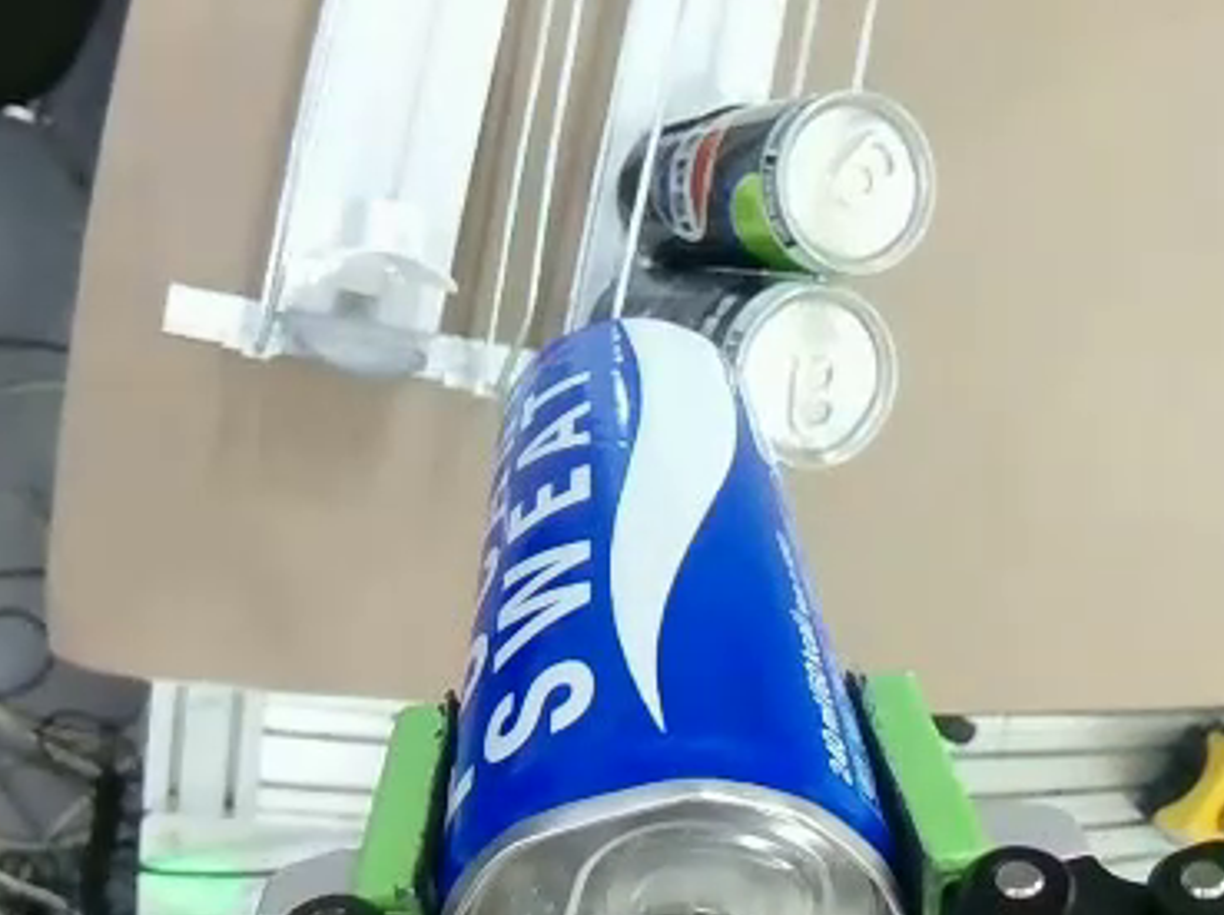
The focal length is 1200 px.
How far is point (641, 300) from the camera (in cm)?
42.5
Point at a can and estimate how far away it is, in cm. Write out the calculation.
Position in the image: (797, 183)
Edge pixels: (791, 101), (791, 270)
Size in pixels = 270 - 101 = 169 px
Real size ≈ 5.0 cm
Distance from the camera = focal length * real size / size in pixels = 1200 * 5.0 / 169 = 35.5 cm
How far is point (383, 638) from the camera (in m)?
0.46
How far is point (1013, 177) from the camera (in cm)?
53.7
